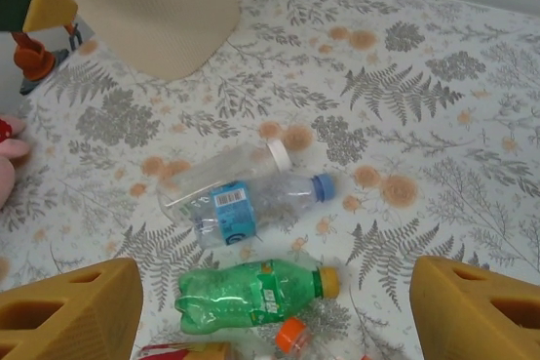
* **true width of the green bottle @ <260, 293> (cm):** 5.6
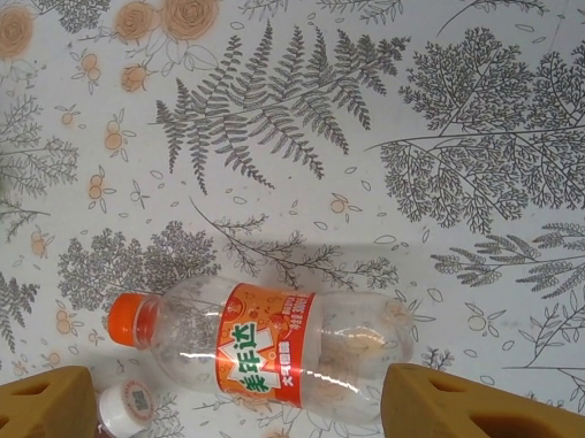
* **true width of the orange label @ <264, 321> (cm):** 4.0
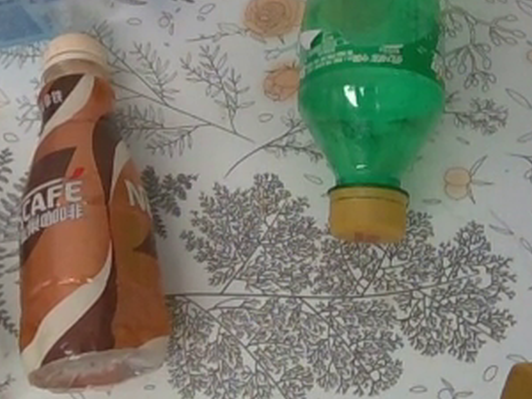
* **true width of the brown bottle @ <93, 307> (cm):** 5.2
